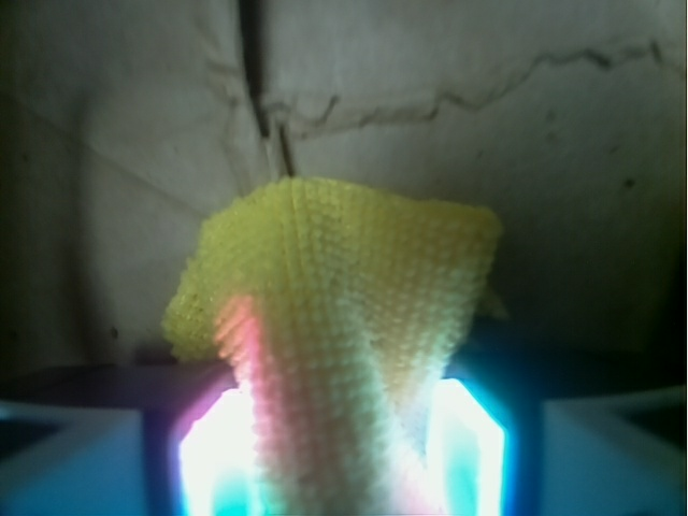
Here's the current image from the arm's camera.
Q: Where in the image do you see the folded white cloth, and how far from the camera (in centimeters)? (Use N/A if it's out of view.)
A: N/A
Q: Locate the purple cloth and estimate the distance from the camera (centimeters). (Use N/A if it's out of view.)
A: N/A
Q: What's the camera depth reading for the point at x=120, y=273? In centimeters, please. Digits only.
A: 6.6
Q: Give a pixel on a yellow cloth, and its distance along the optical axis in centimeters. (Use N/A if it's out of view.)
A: x=333, y=313, 5.8 centimeters
